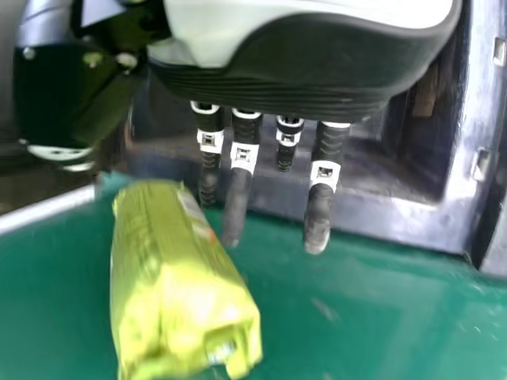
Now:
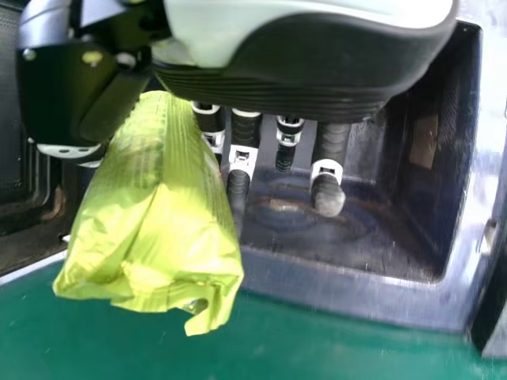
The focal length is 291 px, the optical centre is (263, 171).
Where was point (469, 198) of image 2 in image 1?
[463, 132]
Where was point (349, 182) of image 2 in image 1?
[356, 138]
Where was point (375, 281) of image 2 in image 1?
[382, 201]
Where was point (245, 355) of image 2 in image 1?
[270, 261]
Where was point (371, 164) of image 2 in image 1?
[377, 120]
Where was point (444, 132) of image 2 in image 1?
[442, 81]
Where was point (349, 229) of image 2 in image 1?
[358, 169]
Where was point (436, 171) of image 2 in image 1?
[436, 116]
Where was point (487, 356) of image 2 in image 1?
[485, 274]
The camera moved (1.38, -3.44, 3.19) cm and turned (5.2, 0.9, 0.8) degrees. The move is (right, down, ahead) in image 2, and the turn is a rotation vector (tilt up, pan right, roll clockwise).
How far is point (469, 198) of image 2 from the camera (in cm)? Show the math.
In image 1: (463, 132)
Lens distortion: too large to triangulate
Depth ≈ 16.2 cm
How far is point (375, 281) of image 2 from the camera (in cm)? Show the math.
In image 1: (382, 201)
Lens distortion: too large to triangulate
Depth ≈ 18.7 cm
